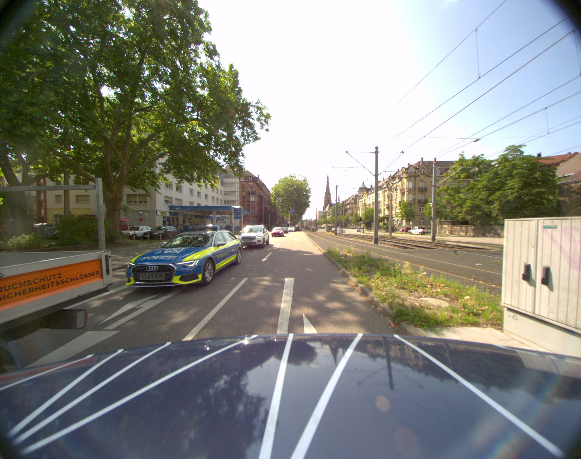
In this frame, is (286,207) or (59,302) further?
(286,207)

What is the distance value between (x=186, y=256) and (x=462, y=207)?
135ft

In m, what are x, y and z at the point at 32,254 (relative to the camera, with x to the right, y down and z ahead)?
(-11.69, 1.02, 9.22)

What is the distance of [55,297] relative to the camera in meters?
1.91

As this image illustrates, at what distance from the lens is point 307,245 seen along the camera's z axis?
16.7 metres

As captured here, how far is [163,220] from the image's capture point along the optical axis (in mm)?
34484

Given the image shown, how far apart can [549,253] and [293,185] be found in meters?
69.2

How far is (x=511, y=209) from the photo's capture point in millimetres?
25497

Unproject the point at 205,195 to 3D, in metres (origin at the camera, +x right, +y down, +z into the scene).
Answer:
(-21.33, -8.96, 50.57)

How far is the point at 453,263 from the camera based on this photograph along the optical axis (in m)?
8.04

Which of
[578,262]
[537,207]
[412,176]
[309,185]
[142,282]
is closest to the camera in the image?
[578,262]

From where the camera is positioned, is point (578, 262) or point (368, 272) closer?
point (578, 262)

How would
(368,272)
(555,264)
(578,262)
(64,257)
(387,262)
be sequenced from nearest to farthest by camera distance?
(578,262), (555,264), (368,272), (387,262), (64,257)

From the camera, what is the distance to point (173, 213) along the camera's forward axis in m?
37.3

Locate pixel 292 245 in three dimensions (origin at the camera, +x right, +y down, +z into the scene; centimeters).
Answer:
(6, 114, 1699)

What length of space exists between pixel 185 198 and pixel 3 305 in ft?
146

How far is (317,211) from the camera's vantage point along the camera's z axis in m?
60.6

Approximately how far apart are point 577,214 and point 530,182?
227 inches

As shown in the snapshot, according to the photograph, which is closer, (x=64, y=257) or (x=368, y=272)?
(x=368, y=272)

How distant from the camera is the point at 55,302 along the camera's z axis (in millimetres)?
1920

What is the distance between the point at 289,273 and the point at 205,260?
2.89m

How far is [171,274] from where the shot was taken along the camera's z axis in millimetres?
4672

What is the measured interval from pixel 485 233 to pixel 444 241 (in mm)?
17489
